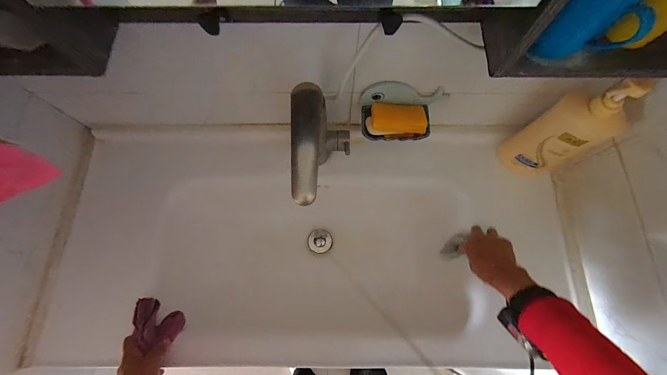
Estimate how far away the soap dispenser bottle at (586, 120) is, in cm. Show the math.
Edge pixels: (499, 160), (655, 82)
True size: about 30.4 cm
Size in the image = sqrt((655 - 499)^2 + (160 - 82)^2) = 174 px
Focal length: about 290 px
Depth = focal length * true size / size in the image = 290 * 30.4 / 174 = 50.7 cm
